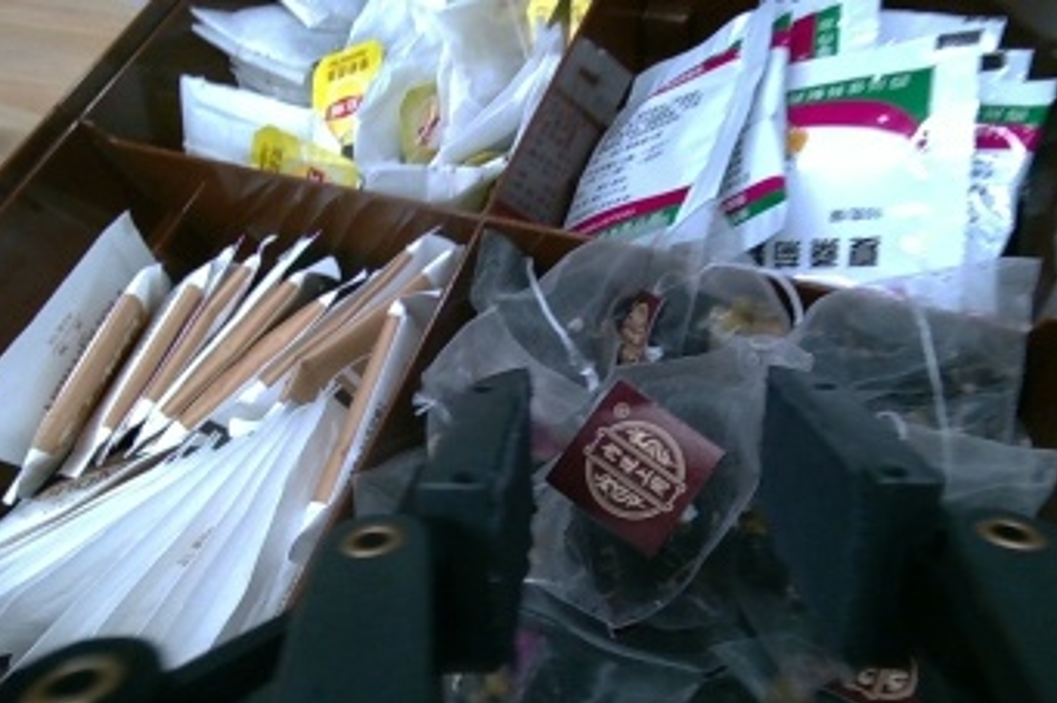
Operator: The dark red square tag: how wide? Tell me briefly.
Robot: The dark red square tag: about 2.0 centimetres.
